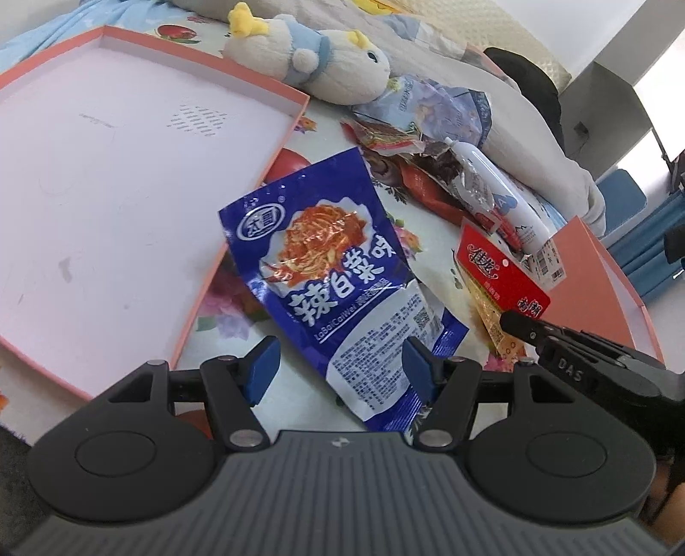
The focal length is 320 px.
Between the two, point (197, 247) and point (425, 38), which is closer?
point (197, 247)

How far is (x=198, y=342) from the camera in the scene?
6.43 inches

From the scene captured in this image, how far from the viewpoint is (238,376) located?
96 mm

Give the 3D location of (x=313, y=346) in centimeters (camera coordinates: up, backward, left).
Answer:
(-4.6, -18.5, 1.7)

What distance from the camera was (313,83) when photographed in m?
0.359

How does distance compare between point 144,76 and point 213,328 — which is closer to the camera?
point 213,328

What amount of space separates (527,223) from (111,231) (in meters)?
0.518

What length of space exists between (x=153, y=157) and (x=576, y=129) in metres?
2.557

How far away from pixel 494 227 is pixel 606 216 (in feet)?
5.954

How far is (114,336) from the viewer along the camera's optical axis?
134 millimetres

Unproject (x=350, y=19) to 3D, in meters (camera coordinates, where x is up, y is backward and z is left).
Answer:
(0.525, -0.524, -0.017)

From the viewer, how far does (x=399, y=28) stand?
779mm

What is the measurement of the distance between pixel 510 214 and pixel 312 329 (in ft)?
1.311

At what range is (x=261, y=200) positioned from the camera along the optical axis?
0.177 meters

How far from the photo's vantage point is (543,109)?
0.992 m

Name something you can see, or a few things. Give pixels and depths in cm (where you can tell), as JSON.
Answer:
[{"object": "pink tray", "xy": [129, 180], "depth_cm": 18.9}, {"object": "red-topped packet", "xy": [501, 274]}, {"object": "blue pouch", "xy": [338, 274], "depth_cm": 19.8}]

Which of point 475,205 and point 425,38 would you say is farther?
point 425,38

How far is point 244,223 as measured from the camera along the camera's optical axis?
17.1cm
